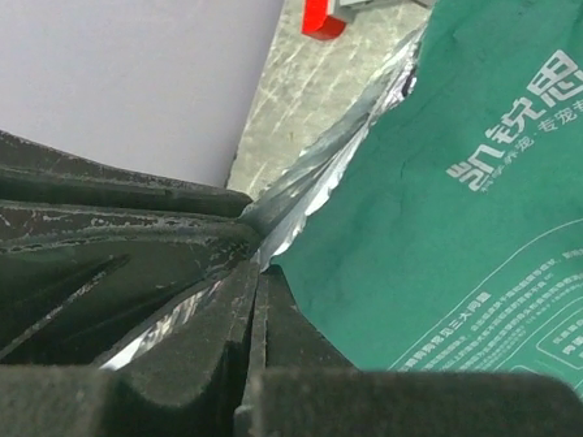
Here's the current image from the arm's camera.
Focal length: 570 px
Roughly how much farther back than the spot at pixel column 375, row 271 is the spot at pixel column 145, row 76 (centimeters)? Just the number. 52.9
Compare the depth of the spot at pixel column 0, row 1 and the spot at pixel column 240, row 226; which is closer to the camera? spot at pixel column 240, row 226
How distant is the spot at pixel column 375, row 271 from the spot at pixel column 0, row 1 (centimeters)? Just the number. 56.9
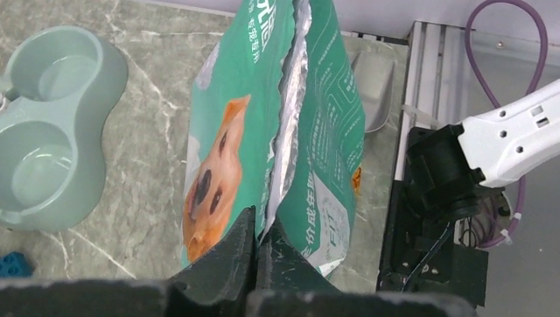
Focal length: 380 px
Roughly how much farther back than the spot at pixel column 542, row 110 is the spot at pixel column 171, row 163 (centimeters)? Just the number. 21.9
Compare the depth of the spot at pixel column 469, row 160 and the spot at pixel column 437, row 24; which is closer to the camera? spot at pixel column 469, row 160
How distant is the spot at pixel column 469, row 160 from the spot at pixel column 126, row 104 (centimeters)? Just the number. 46.0
